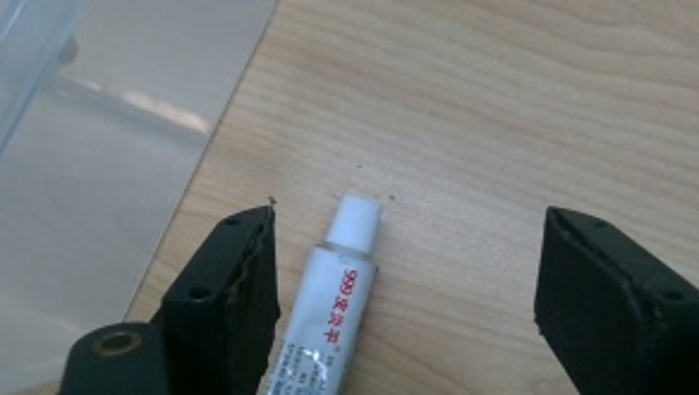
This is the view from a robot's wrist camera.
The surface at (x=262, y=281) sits 89 millimeters from the camera.
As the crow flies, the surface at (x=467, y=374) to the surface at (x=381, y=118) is 91 millimeters.
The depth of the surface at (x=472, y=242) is 174 millimeters.
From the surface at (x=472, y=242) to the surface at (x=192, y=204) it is 97 millimeters.
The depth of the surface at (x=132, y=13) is 197 millimeters.
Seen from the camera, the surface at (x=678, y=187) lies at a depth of 175 millimeters.
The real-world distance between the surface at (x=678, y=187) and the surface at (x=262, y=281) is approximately 155 millimeters.
